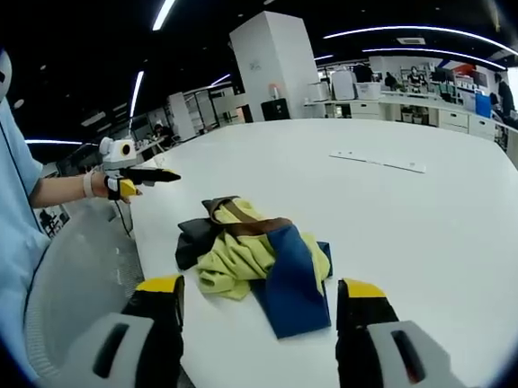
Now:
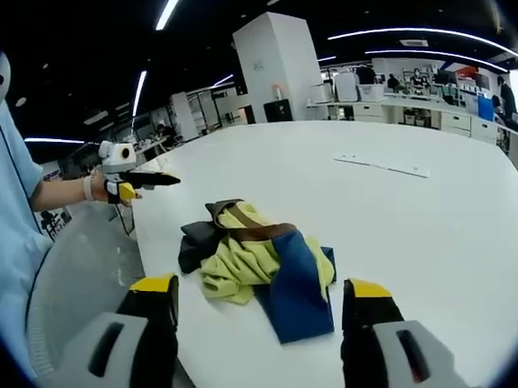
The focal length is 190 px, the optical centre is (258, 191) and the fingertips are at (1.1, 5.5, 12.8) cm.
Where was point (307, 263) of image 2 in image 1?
[302, 257]
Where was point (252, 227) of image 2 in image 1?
[247, 222]
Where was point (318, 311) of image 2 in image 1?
[314, 305]
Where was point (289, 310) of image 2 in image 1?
[284, 304]
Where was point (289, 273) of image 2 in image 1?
[284, 267]
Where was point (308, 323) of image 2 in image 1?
[304, 318]
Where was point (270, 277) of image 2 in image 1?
[265, 272]
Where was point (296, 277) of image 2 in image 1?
[291, 271]
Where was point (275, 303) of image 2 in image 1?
[271, 297]
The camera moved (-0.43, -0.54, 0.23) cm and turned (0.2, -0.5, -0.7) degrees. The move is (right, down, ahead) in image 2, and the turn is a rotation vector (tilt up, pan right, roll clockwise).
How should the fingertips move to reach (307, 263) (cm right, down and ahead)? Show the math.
Match in image 1: (302, 257)
Lens distortion: small
Corrected for the turn = (302, 257) rotated by (-0.2, 0.5, 0.7) degrees = (303, 258)
Disparity in y = 258 − 263 = -5 px, too small to triangulate
Estimated depth ≈ 17.4 cm
Right of the camera ≈ 4.9 cm
Down from the camera ≈ 7.1 cm
From the fingertips = (right, down, depth) − fingertips = (4.9, 7.1, 17.4) − (1.1, 5.5, 12.8) = (3.8, 1.6, 4.6) cm
Between the fingers? no
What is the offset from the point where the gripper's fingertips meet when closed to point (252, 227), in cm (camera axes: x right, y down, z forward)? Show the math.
Match in image 1: (247, 222)
Lens distortion: small
Corrected for the turn = (247, 222) rotated by (-0.2, 0.5, 0.7) degrees = (248, 223)
Disparity in x = 248 − 252 = -4 px, too small to triangulate
Estimated depth ≈ 25.1 cm
Right of the camera = (x − centre x) × depth / focal length = (252 − 258) × 25.1 / 190 = -0.8 cm
Down from the camera = (y − centre y) × depth / focal length = (227 − 191) × 25.1 / 190 = 4.8 cm
From the fingertips = (right, down, depth) − fingertips = (-0.8, 4.8, 25.1) − (1.1, 5.5, 12.8) = (-1.9, -0.7, 12.3) cm
Between the fingers? no
